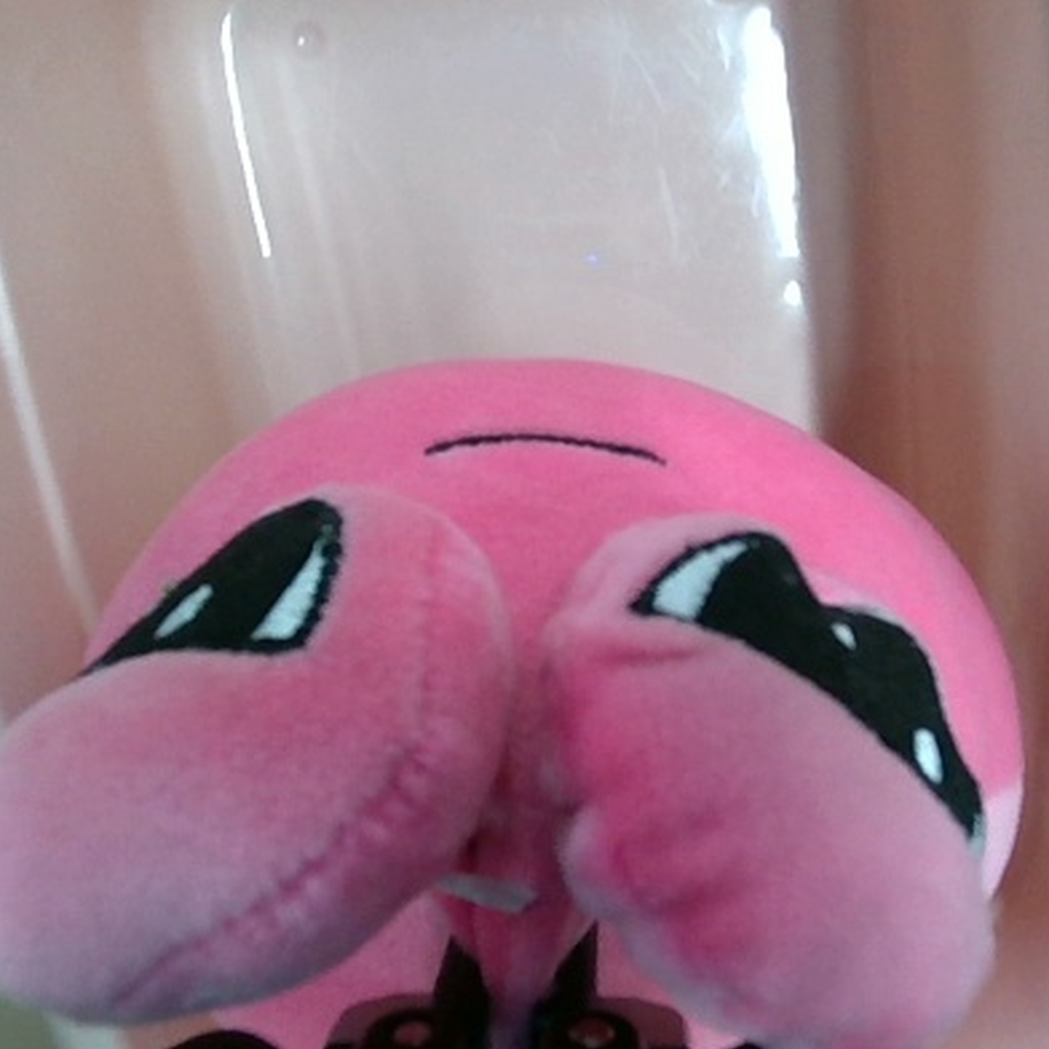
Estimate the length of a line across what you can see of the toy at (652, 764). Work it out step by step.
Physical size ≈ 14.7 cm
Edge pixels: (96, 632), (1007, 849)
Apparent size = √((1007 − 96)² + (849 − 632)²) = 936 px
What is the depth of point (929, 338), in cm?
27.8
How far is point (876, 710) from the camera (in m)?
0.114
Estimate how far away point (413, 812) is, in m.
0.106
